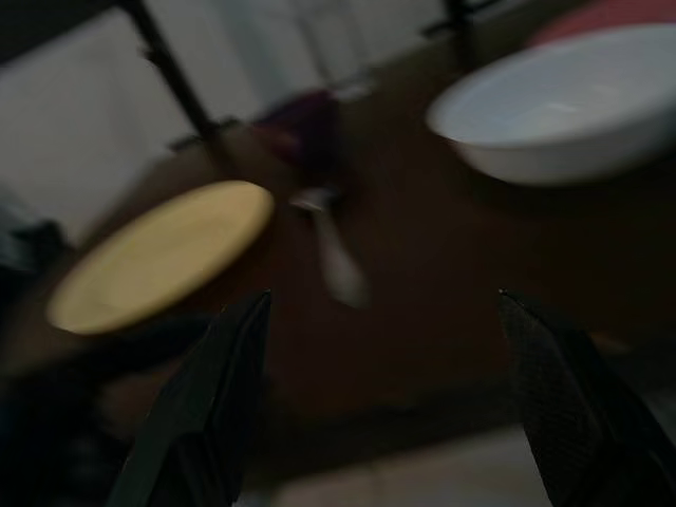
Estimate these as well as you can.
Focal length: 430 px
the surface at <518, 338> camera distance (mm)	97
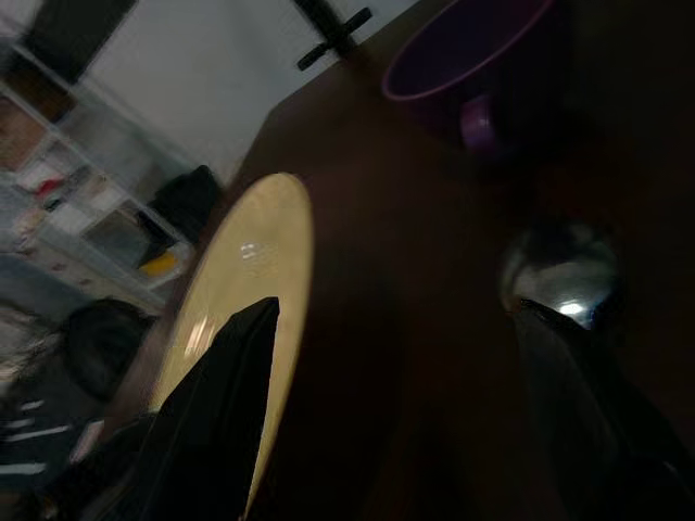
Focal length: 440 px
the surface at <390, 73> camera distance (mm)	224
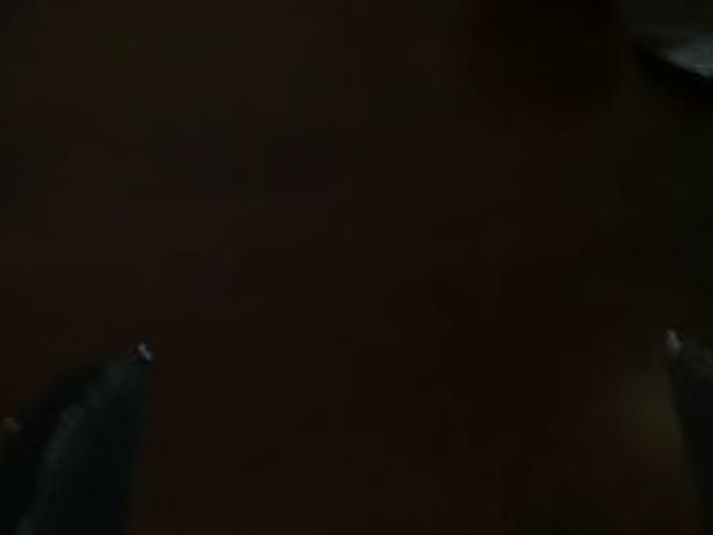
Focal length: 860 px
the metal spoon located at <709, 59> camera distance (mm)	355
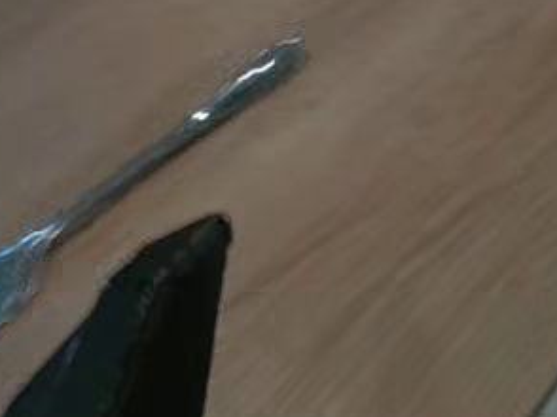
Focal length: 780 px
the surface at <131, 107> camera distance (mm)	269
